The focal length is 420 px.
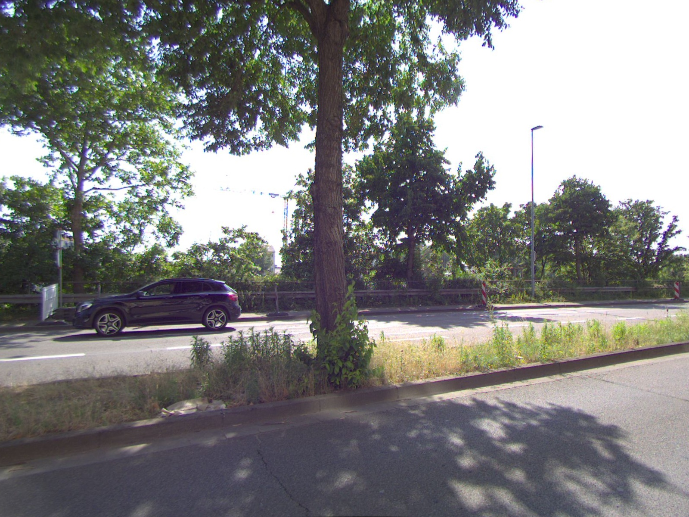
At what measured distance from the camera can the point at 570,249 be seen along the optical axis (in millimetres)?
32921

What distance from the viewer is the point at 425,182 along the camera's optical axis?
72.7 ft

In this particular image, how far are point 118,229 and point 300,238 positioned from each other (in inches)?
350

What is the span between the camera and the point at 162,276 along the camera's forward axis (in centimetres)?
1769

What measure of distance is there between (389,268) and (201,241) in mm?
10244

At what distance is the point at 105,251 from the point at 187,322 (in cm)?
757

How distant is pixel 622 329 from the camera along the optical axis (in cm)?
875

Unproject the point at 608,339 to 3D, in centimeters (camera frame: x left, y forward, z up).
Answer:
(-512, 798, -150)

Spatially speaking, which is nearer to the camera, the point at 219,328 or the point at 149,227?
the point at 219,328

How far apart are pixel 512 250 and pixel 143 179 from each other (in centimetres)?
2528

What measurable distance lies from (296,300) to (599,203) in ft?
73.3

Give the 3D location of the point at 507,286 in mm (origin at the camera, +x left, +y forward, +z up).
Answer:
(-9723, 24747, -1603)

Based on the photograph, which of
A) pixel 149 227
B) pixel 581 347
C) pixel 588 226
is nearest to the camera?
pixel 581 347

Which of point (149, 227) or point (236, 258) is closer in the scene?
point (236, 258)

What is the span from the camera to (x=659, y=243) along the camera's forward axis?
116 ft

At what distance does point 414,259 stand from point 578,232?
44.7 ft

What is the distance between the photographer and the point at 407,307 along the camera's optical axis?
62.1ft

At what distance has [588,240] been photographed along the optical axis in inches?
1273

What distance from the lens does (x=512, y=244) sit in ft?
105

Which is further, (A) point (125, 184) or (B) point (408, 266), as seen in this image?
(B) point (408, 266)

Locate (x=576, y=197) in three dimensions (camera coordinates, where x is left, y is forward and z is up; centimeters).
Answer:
(-1644, 2937, 413)

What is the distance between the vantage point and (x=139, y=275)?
56.1ft

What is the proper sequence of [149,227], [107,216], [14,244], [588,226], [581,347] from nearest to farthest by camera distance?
[581,347] → [14,244] → [107,216] → [149,227] → [588,226]
